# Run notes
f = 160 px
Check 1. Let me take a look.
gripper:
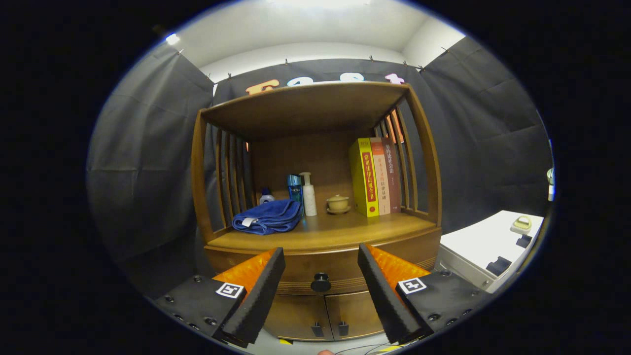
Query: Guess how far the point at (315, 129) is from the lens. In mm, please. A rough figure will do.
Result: The depth is 714 millimeters.
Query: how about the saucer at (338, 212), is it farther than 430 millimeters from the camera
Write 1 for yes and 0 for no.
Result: 1
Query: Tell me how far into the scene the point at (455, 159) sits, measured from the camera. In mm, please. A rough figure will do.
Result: 968 millimeters from the camera.
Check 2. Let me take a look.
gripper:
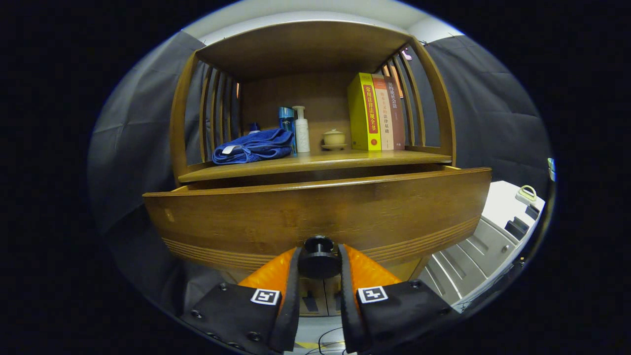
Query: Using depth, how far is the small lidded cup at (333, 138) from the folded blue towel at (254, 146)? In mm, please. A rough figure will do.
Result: Somewhere around 310 millimeters.
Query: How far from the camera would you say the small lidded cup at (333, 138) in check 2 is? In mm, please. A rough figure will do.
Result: The depth is 572 millimeters.
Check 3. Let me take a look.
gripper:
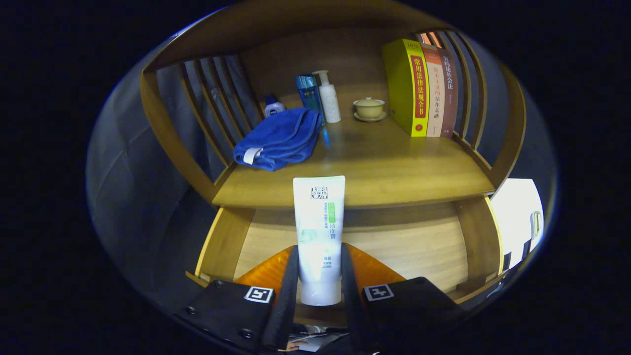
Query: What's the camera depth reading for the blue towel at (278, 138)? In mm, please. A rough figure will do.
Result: Maybe 332 millimeters.
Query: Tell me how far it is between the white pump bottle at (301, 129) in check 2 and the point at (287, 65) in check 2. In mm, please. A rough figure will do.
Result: Just about 332 millimeters.
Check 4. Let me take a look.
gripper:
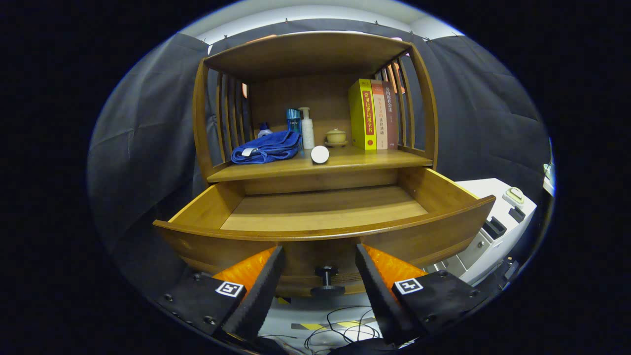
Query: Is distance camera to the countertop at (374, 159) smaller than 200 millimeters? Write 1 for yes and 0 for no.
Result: 0
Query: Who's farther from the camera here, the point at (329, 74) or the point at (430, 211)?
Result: The point at (329, 74) is deeper.
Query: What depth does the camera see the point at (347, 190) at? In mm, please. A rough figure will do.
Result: Close to 535 millimeters.
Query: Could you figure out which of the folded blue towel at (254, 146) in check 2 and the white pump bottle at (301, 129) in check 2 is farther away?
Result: The white pump bottle.
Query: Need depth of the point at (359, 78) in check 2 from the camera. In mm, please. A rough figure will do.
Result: Its depth is about 411 millimeters.
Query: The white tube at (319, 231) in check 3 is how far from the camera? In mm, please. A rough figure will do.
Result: About 123 millimeters.
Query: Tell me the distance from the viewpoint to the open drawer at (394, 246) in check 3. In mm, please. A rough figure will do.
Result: That's 292 millimeters.
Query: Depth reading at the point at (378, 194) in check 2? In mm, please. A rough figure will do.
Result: Looks like 164 millimeters.
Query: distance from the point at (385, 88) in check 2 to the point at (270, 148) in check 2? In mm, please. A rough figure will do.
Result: It's about 432 millimeters.
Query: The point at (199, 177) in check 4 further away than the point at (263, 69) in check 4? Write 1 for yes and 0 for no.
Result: 1
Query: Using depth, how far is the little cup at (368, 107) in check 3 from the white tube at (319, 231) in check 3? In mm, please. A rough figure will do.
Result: 426 millimeters or so.
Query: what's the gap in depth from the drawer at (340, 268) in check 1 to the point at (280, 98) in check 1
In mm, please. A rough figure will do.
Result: That's about 108 millimeters.
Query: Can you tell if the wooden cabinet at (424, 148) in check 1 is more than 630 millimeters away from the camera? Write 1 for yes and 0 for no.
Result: 0
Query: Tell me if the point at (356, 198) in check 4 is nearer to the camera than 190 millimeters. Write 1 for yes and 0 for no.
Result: 0
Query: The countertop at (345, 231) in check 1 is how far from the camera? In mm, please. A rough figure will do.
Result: The depth is 424 millimeters.
